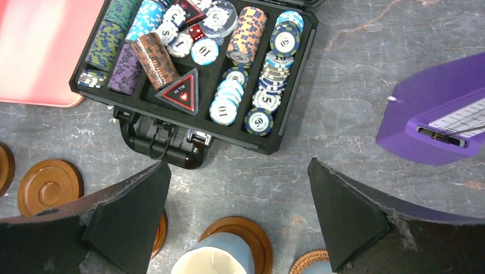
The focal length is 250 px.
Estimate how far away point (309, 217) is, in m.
0.35
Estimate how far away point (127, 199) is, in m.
0.09
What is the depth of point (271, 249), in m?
0.34
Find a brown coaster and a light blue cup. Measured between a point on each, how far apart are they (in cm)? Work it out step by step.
Brown coaster: pixel (51, 188), depth ≈ 39.8 cm
Light blue cup: pixel (219, 256), depth ≈ 24.8 cm
Difference in the image plane ≈ 29.0 cm
Depth difference = 39.8 - 24.8 = 15.0 cm
Distance = sqrt(difference in the image plane^2 + depth difference^2) = sqrt(29.0^2 + 15.0^2) = 32.6 cm
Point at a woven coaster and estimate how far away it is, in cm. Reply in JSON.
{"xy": [317, 255], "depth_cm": 33.5}
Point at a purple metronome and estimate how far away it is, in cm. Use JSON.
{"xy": [432, 131], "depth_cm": 29.5}
